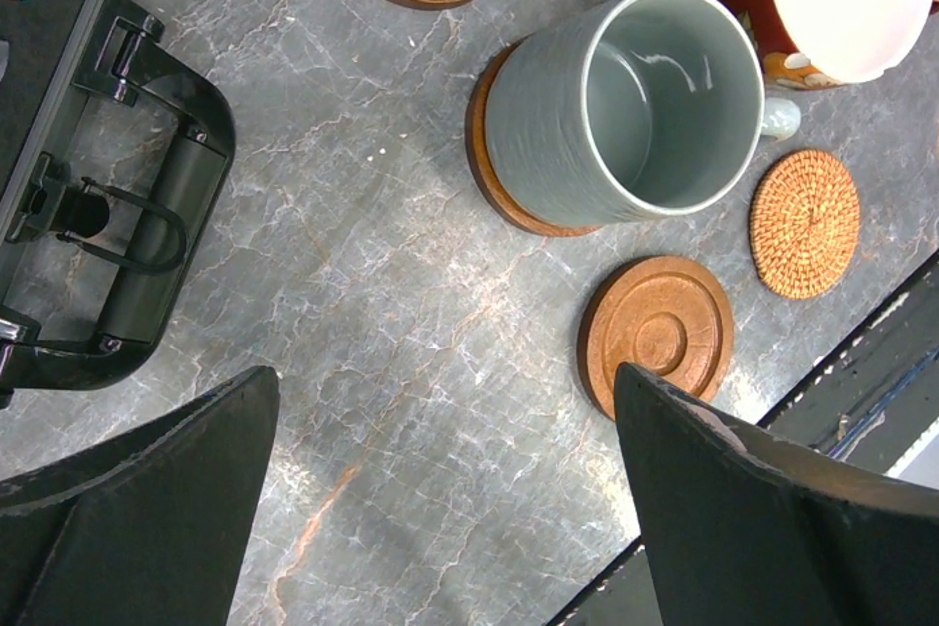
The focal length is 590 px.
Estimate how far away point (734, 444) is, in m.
0.09
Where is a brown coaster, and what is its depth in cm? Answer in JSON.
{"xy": [657, 325], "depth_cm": 35.6}
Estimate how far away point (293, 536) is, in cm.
30.1
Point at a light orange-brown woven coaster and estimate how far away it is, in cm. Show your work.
Pixel: (804, 208)
Opposite edges: (805, 150), (805, 297)
Apparent span = 297 - 150 = 147 px
True span ≈ 9.8 cm
Depth = focal length × true span / apparent span = 590 × 9.8 / 147 = 39.3 cm
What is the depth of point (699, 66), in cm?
26.6
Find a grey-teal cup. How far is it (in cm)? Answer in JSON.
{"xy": [629, 114], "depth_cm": 31.9}
